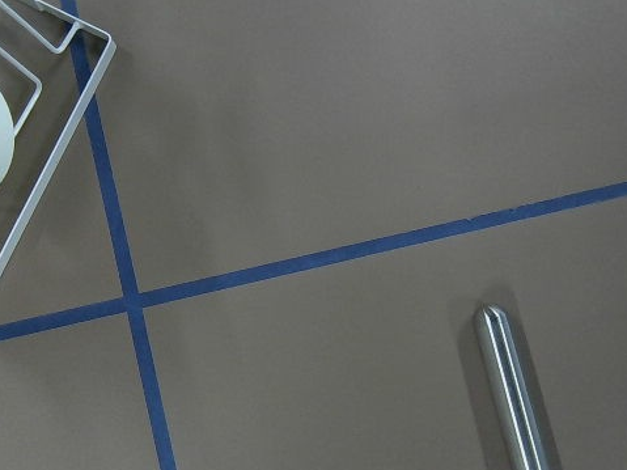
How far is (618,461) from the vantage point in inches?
16.20

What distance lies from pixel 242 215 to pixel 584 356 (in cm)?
25.3

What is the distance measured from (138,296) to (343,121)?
0.181 metres

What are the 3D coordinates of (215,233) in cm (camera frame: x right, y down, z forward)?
(-6.5, -0.1, 40.4)

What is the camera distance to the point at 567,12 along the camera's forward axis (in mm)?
441

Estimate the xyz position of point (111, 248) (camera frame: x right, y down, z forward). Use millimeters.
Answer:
(-131, 9, 397)

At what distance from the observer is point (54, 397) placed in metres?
0.384

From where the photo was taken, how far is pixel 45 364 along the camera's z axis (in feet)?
1.266

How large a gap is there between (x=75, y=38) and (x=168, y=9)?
64 millimetres

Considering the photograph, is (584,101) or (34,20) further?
(584,101)

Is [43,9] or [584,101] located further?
[584,101]

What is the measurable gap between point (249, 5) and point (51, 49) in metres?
0.132

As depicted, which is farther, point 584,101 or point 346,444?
point 584,101

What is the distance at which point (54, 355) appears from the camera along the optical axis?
1.269 ft

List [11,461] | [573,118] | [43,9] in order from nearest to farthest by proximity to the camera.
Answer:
[11,461]
[43,9]
[573,118]

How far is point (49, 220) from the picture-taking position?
395mm

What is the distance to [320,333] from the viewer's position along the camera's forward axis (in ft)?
1.322

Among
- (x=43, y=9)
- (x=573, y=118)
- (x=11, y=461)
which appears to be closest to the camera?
(x=11, y=461)

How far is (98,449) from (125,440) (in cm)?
1.7

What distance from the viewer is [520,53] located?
435 millimetres

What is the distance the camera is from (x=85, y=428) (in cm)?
38.4

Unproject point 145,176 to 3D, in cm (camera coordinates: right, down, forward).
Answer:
(-11.1, -3.9, 40.3)

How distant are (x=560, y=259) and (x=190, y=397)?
0.879ft
